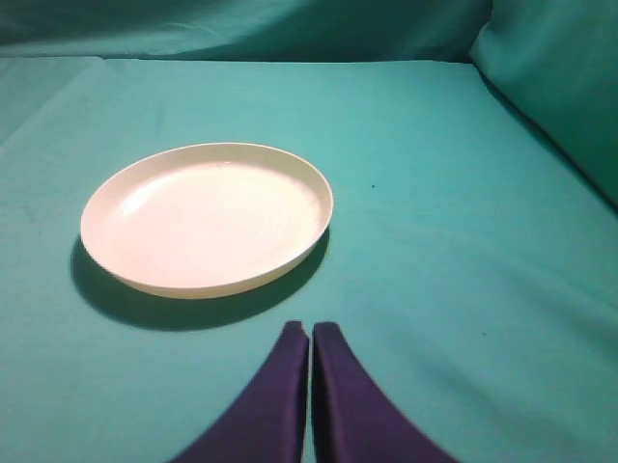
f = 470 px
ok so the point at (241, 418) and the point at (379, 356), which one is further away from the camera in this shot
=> the point at (379, 356)
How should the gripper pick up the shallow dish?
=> Grasp it gently by the rim and keep it level while lifting.
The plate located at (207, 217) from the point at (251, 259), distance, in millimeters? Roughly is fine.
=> 64 millimeters
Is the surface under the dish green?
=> Yes, the surface is green.
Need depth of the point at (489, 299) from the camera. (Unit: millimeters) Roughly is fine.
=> 313 millimeters
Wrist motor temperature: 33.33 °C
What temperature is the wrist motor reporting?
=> 33.33 °C
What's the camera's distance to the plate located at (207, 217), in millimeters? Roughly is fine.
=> 380 millimeters
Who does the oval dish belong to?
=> The photo can't tell me that.
